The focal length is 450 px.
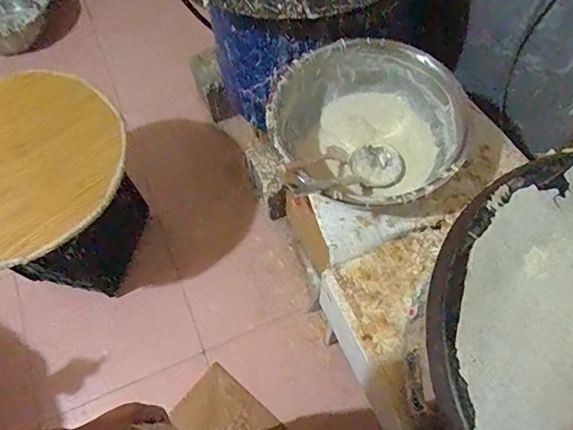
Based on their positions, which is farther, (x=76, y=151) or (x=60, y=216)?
(x=76, y=151)

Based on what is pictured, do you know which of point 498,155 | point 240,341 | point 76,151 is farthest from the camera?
point 240,341

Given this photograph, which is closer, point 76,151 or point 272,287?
point 76,151

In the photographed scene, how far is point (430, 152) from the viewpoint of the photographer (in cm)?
96.6

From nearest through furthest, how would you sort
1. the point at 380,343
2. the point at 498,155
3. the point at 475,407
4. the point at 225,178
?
the point at 475,407
the point at 380,343
the point at 498,155
the point at 225,178

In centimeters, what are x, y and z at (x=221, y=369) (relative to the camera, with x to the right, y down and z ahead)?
(-20.2, 47.7, 139.5)

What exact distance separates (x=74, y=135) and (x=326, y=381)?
1052mm

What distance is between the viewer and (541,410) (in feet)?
1.568

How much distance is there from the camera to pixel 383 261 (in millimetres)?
880

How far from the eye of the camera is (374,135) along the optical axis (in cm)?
100.1

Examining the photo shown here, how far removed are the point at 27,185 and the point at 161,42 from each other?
0.648m

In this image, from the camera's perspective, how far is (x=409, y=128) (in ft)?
3.304

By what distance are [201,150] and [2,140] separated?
79.1 centimetres

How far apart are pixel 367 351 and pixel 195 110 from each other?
1229 mm

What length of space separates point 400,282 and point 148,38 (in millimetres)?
1118

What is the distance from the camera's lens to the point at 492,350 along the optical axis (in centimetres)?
50.5

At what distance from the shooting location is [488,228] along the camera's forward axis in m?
0.550

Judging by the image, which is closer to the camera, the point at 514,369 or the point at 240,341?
the point at 514,369

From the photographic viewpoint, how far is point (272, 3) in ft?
3.208

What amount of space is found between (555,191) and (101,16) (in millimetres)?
1282

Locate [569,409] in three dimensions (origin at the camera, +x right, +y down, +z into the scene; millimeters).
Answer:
(299, 205, 475)

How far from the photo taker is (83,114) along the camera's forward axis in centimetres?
119.0

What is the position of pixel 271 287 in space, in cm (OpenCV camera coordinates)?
(-4.9, 24.1, 150.6)
